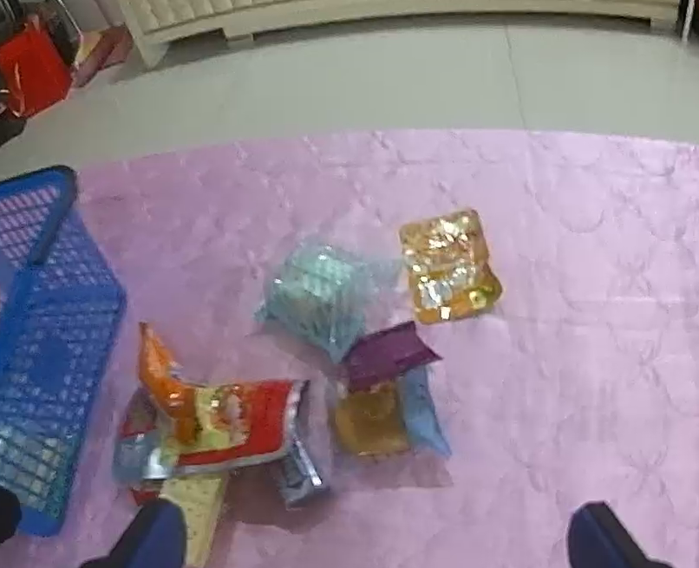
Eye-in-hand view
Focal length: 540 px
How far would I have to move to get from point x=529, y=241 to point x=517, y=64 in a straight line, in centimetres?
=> 108.6 cm
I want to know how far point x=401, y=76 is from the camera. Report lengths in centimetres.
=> 130.0 cm
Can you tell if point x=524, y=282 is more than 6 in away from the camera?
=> yes
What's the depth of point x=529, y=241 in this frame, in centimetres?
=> 36.9 cm
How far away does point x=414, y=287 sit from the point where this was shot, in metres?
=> 0.362 m
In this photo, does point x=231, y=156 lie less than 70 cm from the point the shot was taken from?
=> yes
